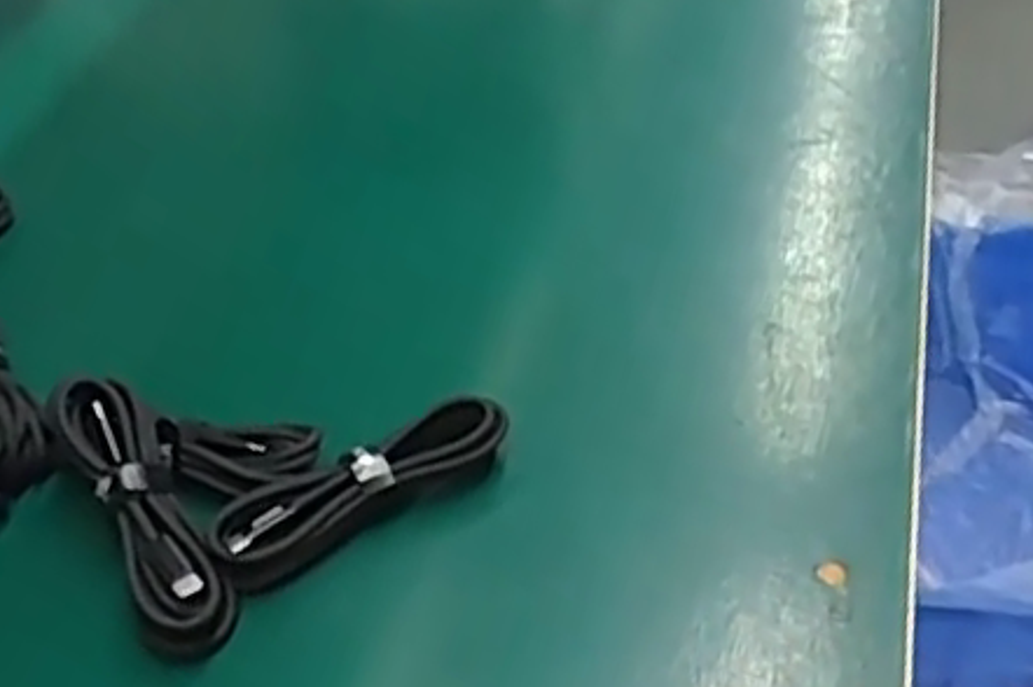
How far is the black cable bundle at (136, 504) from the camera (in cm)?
45.7
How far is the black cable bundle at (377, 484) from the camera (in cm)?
48.3
